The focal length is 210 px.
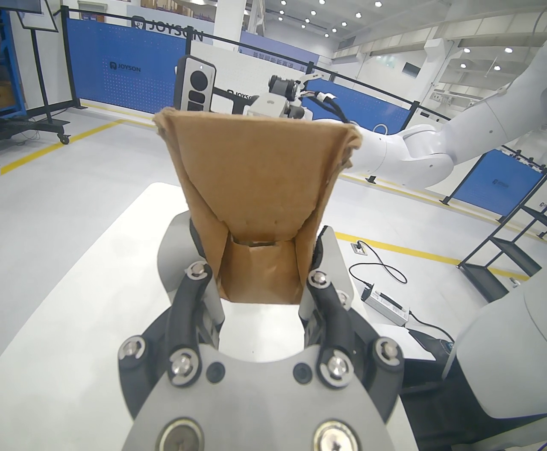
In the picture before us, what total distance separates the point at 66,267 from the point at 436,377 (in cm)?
158.3

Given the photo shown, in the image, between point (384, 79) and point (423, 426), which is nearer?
point (423, 426)

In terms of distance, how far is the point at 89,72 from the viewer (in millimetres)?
2377

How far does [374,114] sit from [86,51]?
3696mm

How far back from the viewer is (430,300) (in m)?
1.429

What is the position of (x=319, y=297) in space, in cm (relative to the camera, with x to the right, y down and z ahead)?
(2.3, 2.7, 8.1)

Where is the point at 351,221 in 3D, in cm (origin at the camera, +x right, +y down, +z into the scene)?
(91.2, -8.1, 206.4)

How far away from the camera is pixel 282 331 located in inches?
14.33

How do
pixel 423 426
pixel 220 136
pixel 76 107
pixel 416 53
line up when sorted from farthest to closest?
pixel 416 53
pixel 76 107
pixel 423 426
pixel 220 136

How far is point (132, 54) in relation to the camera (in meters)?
2.284

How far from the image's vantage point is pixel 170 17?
3096mm

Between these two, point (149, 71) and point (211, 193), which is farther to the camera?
point (149, 71)

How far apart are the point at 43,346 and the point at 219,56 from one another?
3003 millimetres

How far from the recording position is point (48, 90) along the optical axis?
2122 mm

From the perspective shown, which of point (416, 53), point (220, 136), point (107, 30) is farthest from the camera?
point (416, 53)

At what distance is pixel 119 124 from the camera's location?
2.472 m

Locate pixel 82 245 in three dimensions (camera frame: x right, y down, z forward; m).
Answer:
(-0.952, 0.087, 1.044)

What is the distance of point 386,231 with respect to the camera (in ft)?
6.731

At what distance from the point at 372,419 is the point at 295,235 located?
79 mm

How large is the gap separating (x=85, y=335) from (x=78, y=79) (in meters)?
3.675

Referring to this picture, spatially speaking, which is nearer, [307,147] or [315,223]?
[307,147]

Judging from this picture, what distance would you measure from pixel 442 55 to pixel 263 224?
605.7cm

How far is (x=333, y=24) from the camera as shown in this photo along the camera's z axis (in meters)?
5.059
